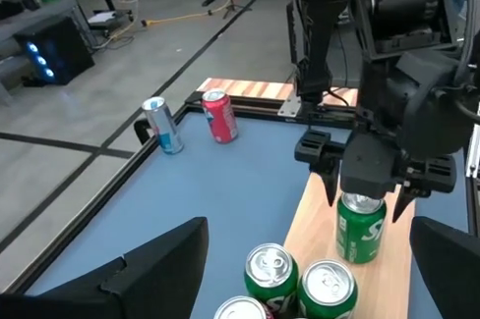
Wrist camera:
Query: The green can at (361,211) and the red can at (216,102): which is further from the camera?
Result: the red can
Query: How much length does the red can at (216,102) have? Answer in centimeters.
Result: 13.1 cm
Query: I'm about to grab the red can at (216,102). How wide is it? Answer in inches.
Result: 2.4 in
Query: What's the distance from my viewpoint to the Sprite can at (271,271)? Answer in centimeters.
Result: 35.4 cm
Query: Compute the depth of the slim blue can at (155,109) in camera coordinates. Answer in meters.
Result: 0.722 m
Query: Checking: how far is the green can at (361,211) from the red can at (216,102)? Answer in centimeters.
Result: 47.5 cm
